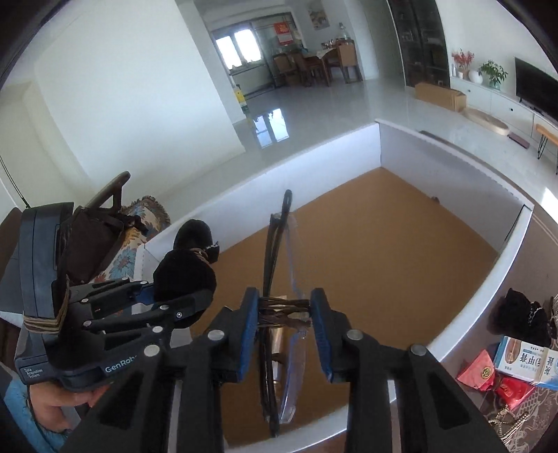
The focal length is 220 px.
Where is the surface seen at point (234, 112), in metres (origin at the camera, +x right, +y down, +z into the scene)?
(-0.722, -1.918, 2.789)

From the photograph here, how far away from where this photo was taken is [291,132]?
2066 millimetres

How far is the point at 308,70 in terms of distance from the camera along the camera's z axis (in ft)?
10.866

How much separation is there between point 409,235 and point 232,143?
1880 millimetres

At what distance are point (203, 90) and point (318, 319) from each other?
1.904 metres

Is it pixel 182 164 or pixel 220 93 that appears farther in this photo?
pixel 220 93

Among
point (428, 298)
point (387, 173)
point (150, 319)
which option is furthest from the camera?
point (387, 173)

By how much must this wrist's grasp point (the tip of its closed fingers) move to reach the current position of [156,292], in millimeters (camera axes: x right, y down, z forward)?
(-108, 8, 27)

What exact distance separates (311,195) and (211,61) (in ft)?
10.460

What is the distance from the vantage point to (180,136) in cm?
151.6

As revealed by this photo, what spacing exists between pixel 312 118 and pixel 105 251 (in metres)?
2.391

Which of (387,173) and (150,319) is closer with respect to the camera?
(150,319)

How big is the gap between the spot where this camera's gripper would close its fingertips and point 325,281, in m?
0.155

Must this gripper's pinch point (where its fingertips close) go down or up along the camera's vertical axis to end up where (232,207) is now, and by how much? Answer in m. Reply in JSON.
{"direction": "up", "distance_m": 0.084}

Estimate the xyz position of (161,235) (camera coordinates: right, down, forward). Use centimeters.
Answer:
(-18.3, -0.6, 28.9)

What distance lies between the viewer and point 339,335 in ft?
0.257

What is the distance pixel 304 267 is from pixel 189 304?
7.00 inches

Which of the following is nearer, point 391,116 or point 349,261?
point 349,261

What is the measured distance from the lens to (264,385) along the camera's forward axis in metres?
0.112

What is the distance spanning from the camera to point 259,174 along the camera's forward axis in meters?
0.303

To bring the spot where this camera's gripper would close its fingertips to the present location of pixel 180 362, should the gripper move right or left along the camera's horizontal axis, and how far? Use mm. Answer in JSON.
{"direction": "left", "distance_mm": 38}

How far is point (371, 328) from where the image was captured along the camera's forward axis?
0.215 metres

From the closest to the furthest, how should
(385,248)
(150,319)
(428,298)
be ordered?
(150,319), (428,298), (385,248)

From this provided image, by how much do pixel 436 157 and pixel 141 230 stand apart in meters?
1.010

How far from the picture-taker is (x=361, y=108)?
2106mm

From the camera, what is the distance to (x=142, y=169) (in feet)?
4.985

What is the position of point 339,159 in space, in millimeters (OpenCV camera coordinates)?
(96, -136, 338)
